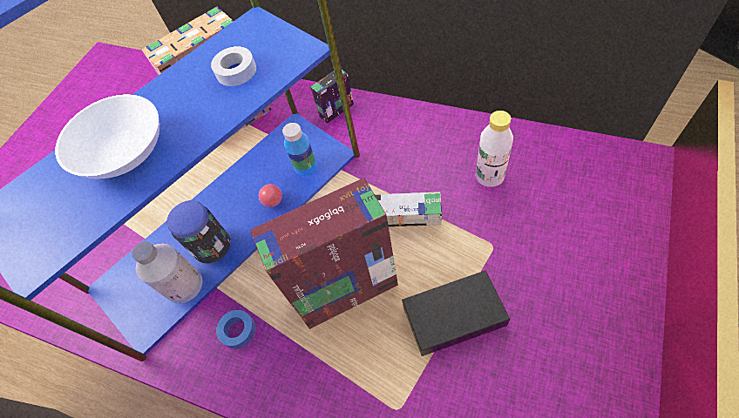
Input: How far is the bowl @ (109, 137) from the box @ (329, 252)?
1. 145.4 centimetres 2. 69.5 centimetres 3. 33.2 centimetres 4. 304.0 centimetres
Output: 3
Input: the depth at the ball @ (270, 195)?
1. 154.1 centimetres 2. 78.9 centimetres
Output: 2
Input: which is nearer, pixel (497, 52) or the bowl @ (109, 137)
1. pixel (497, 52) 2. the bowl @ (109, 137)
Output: 2
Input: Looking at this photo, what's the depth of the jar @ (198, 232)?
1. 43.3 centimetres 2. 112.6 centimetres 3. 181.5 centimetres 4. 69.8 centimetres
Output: 4
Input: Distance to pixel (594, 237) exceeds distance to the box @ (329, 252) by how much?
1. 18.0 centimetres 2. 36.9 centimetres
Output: 1
